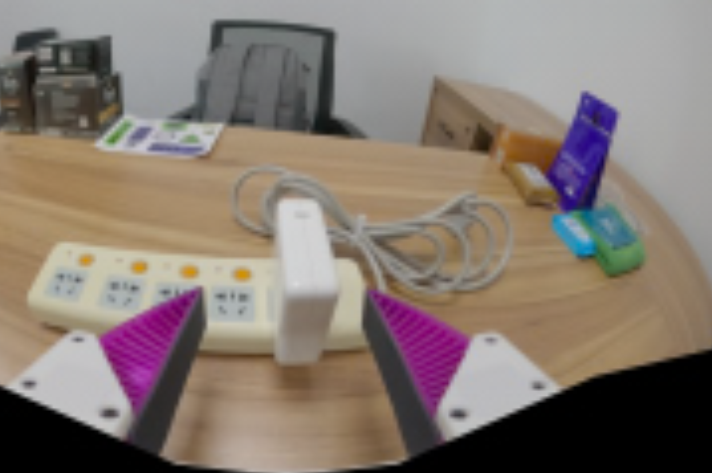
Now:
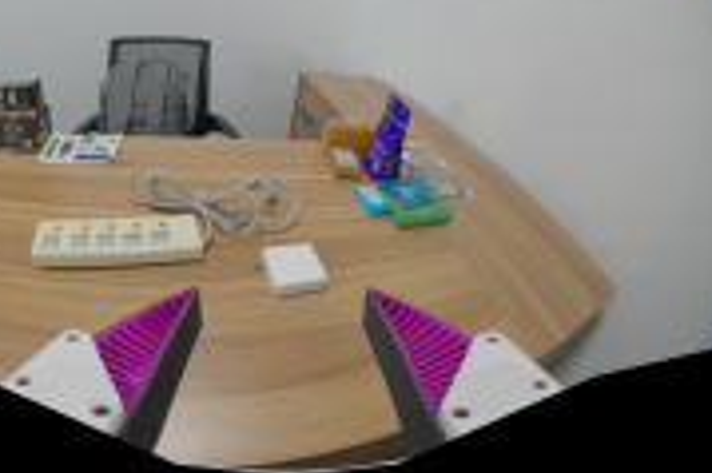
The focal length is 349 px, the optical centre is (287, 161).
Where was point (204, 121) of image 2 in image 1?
[326, 123]
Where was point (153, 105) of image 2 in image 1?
[264, 98]
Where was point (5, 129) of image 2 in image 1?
[54, 100]
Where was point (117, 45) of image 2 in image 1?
[220, 28]
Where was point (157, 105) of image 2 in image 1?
[270, 99]
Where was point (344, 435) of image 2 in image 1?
out of view
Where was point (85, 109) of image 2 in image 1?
[179, 100]
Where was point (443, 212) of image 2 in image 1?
[641, 252]
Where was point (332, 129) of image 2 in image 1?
[510, 137]
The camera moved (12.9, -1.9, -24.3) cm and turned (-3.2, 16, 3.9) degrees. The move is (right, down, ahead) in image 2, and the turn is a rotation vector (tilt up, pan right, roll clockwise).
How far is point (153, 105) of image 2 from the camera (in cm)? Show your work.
In image 1: (264, 98)
Lens distortion: too large to triangulate
Estimated depth: about 113.5 cm
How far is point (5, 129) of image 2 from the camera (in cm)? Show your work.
In image 1: (54, 100)
Lens distortion: too large to triangulate
Estimated depth: about 59.3 cm
